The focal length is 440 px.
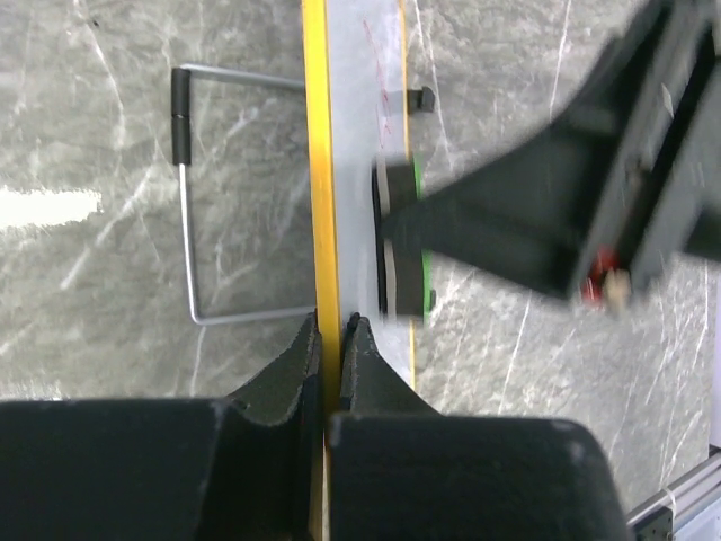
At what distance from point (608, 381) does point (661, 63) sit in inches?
18.80

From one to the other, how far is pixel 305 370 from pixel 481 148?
0.336 meters

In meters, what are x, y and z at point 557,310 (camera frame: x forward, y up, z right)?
(0.454, -0.038, 0.205)

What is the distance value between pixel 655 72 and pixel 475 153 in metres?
0.254

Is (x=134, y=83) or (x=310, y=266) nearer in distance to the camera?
(x=134, y=83)

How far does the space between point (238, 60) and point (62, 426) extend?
0.285 metres

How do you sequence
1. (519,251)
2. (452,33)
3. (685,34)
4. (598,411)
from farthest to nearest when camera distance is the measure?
(598,411) > (452,33) > (519,251) > (685,34)

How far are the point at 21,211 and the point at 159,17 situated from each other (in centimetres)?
13.1

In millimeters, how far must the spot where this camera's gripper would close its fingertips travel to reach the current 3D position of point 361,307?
11

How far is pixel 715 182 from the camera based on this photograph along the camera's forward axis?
5.28 inches

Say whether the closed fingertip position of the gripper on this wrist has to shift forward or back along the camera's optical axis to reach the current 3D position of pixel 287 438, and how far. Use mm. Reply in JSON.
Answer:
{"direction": "back", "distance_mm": 97}

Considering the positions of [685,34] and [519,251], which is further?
[519,251]

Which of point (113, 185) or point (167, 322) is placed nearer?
point (113, 185)

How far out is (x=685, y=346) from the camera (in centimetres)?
60.6

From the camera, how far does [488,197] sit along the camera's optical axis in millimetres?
166

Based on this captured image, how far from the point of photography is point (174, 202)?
0.261m

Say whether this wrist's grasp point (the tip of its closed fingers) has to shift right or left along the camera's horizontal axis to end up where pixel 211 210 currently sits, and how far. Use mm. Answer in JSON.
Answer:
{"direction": "left", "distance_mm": 85}

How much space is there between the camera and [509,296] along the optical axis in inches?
16.37

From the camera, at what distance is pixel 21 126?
0.222 m

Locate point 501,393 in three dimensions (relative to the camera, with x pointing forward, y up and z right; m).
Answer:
(0.421, -0.115, 0.137)

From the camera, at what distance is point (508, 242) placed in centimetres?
16.7

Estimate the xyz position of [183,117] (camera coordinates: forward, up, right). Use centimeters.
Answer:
(25.7, 9.1, -10.3)

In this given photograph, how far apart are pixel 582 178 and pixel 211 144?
0.210 m

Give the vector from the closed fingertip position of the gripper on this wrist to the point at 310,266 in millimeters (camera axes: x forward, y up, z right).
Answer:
(161, 22, -28)

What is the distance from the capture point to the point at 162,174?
0.843ft

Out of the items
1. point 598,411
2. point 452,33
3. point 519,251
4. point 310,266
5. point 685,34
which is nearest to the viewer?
point 685,34

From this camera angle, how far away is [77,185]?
0.774 feet
